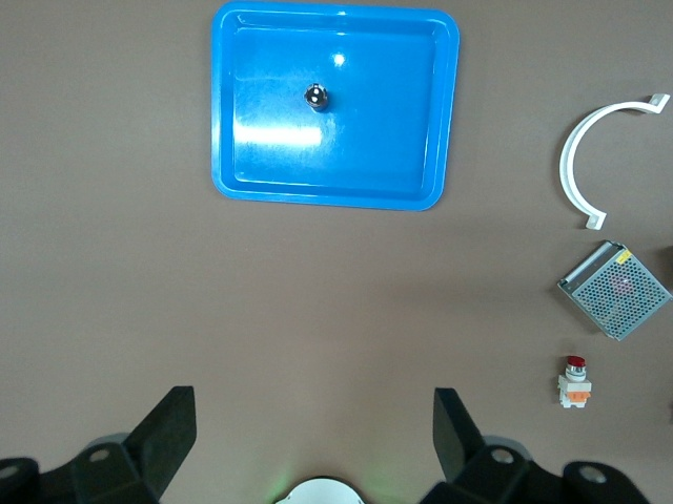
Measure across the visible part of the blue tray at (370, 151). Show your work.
True span ≈ 33.2 cm
Edge pixels: (212, 96), (450, 112)
Span in the image = √((450 − 212)² + (112 − 96)²) = 239 px
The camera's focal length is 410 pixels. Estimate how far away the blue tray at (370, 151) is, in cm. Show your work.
Depth = focal length × true span ÷ span in the image = 410 × 33.2 ÷ 239 = 57.0 cm
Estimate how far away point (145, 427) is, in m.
0.119
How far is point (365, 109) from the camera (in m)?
0.587
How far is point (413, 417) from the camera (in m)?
0.688
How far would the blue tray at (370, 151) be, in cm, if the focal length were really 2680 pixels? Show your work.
Depth = focal length × true span ÷ span in the image = 2680 × 33.2 ÷ 239 = 372.3 cm
